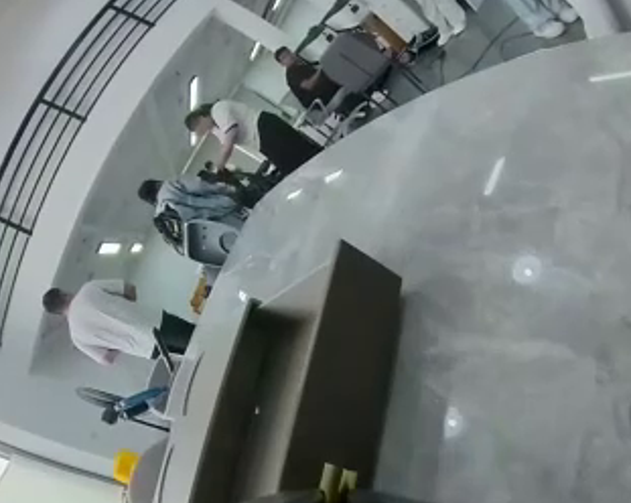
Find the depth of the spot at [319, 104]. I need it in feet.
The distance between the camera and the spot at [319, 104] comes out to 10.6 feet.
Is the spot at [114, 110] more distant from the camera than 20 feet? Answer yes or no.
no
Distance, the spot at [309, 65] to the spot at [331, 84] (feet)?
Measured point to point, the spot at [309, 65] and the spot at [331, 84] are 1.2 feet apart.
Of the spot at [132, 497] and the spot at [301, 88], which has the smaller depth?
Of the spot at [301, 88] and the spot at [132, 497], the one nearer the lens is the spot at [132, 497].
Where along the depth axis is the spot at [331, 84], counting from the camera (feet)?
The camera sees the spot at [331, 84] at a depth of 10.5 feet.
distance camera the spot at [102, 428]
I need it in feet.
From the look of it, the spot at [102, 428] is 8.7 feet from the camera.
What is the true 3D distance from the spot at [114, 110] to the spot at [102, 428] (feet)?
In the real scene, the spot at [114, 110] and the spot at [102, 428] are separated by 12.0 feet, point to point.
